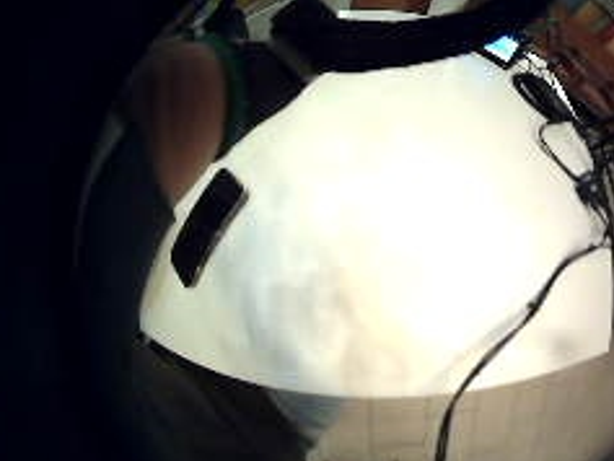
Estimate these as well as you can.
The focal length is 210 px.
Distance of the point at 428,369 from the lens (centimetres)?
~16.3 centimetres
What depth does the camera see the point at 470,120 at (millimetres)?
~211 millimetres
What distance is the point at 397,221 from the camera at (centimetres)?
~20.7 centimetres
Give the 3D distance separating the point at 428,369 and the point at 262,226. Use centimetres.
~23.9 centimetres
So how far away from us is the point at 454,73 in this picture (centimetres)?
~24.1 centimetres
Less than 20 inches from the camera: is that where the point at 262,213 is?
yes
